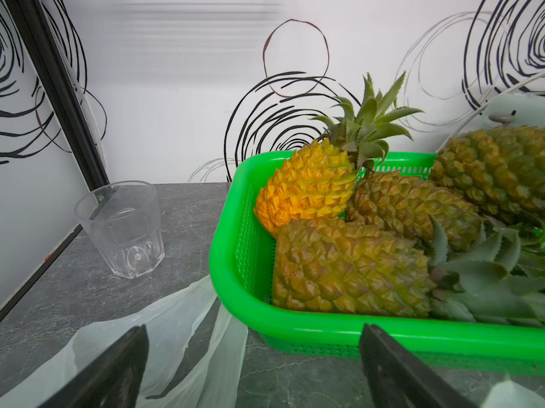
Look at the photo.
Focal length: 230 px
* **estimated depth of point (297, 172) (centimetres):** 26.2
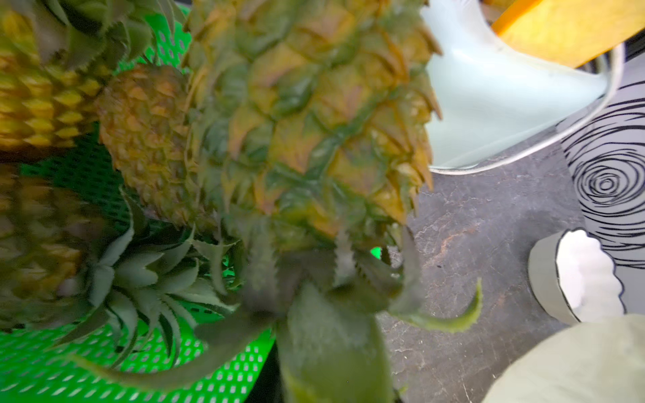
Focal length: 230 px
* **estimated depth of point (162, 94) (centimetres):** 15.6
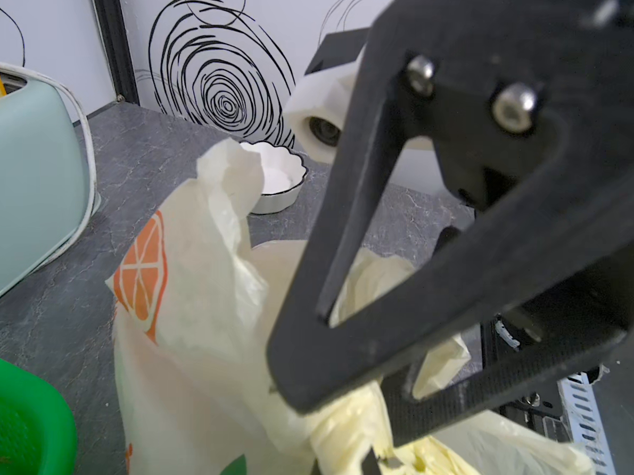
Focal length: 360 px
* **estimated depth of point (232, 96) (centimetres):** 71.9
